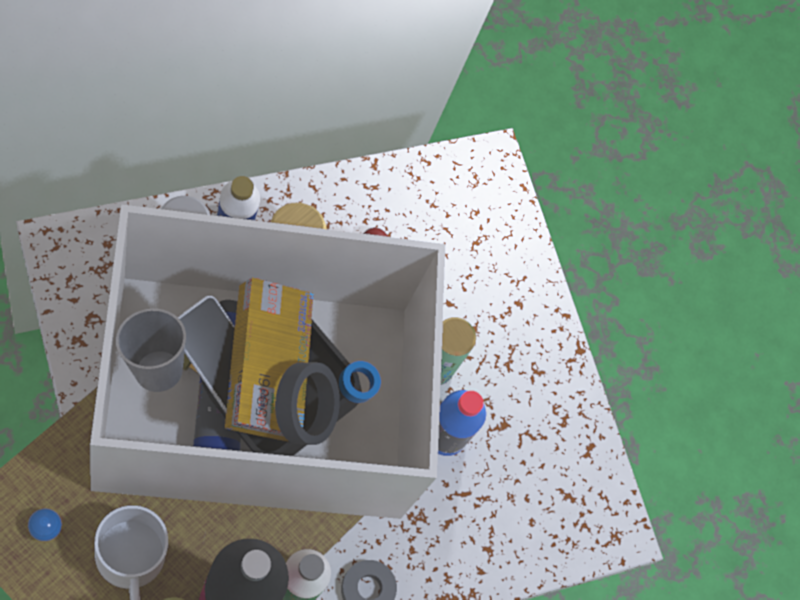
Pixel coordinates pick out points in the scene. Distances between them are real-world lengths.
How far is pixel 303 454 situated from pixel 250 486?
14.0 centimetres

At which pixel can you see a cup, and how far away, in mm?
(153, 348), 1799 mm

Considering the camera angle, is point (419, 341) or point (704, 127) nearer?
point (419, 341)

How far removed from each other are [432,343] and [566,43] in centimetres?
172.8

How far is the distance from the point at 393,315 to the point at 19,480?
54.1 cm

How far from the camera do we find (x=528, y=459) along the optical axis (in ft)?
6.517

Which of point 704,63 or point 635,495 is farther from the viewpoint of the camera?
point 704,63

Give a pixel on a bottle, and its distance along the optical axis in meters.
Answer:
(459, 420), 1.856 meters

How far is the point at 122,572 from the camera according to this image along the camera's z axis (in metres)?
1.826

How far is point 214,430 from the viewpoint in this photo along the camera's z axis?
185.3 cm

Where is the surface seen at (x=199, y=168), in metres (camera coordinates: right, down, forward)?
(-0.329, -0.216, 2.410)

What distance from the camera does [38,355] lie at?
2.867 metres

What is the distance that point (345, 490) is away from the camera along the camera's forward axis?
1797 mm

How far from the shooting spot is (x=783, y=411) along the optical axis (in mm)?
3135

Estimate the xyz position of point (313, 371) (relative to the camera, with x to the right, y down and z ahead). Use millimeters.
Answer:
(-103, 85, 1749)

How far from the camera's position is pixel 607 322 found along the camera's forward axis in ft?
10.269

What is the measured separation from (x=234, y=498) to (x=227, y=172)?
0.760m

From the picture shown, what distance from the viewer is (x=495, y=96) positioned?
3.277m

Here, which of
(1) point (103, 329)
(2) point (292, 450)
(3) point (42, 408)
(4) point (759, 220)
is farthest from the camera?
(4) point (759, 220)
